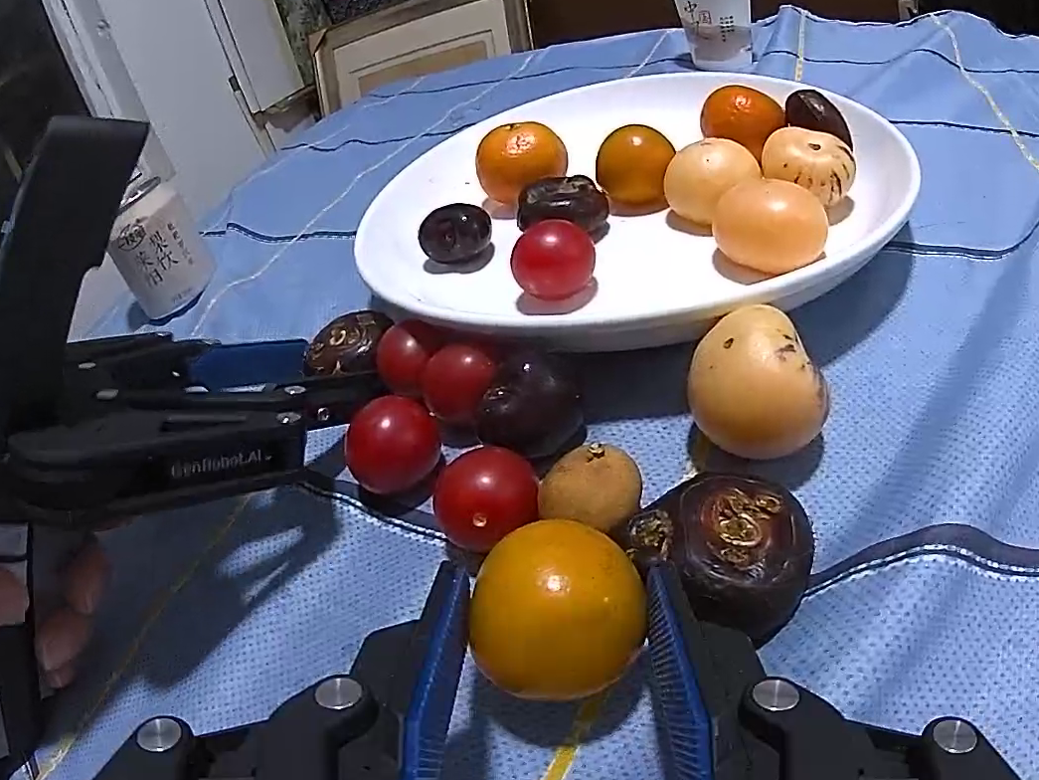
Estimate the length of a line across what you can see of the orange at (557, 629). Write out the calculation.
True size ≈ 3.6 cm
Endpoints: (557, 519), (557, 699)
Size in pixels = 699 − 519 = 180 px
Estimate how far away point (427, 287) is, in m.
0.26
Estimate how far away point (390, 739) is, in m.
0.07
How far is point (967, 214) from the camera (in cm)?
23.1
